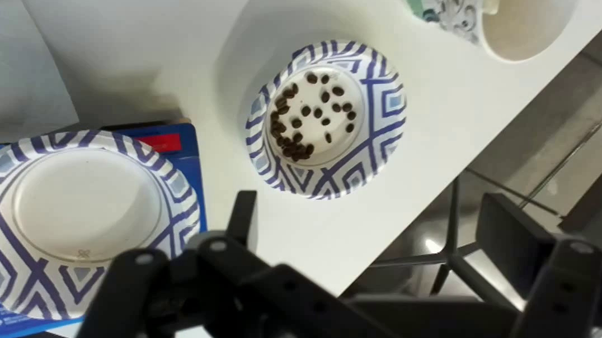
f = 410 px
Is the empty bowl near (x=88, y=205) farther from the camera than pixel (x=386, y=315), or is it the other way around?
The empty bowl near (x=88, y=205).
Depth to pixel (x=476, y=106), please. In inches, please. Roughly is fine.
Its depth is about 18 in.
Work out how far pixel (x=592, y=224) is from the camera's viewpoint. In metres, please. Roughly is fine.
1.18 m from the camera.
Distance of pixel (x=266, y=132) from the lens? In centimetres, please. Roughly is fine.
Maybe 37 cm.
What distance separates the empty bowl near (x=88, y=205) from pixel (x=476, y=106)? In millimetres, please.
Around 400 mm, point to point.
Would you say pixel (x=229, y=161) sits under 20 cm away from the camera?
nope
